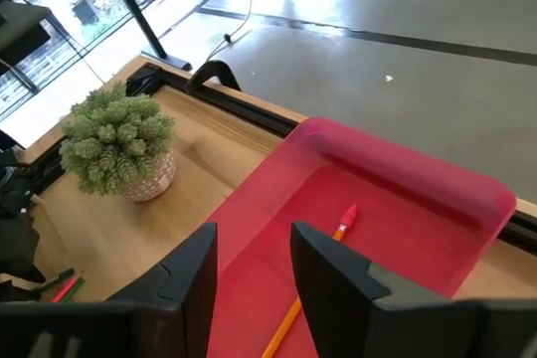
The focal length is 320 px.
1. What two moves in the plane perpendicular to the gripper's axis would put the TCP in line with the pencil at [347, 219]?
Right by 4.3 inches, down by 3.7 inches.
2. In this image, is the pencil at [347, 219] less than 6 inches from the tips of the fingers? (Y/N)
N.
